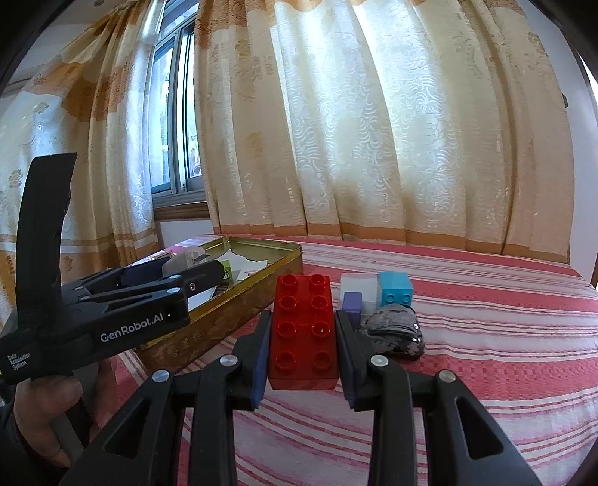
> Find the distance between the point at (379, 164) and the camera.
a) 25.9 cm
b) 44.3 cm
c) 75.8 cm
b) 44.3 cm
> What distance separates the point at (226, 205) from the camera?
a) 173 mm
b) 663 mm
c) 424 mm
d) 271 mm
b) 663 mm
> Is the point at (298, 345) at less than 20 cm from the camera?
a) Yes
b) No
a) Yes
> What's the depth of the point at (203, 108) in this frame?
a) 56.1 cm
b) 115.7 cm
a) 56.1 cm
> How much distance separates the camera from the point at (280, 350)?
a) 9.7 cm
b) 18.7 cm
a) 9.7 cm
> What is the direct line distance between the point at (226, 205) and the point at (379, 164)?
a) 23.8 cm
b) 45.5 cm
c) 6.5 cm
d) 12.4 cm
b) 45.5 cm
